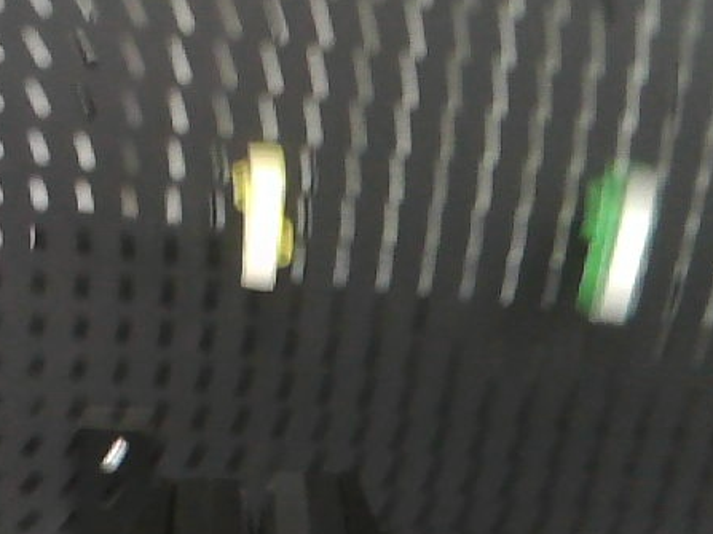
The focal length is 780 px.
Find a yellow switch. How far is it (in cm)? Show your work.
Pixel: (265, 217)
Edge pixels: (257, 141), (269, 290)
Span in the image = √((269 − 257)² + (290 − 141)²) = 149 px
True span ≈ 5.4 cm
Depth = focal length × true span / span in the image = 780 × 5.4 / 149 = 28.3 cm
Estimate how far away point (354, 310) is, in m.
0.302
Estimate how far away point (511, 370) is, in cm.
31.1
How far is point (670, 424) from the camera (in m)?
0.321
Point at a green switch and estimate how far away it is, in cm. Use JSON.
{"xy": [610, 246], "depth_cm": 28.7}
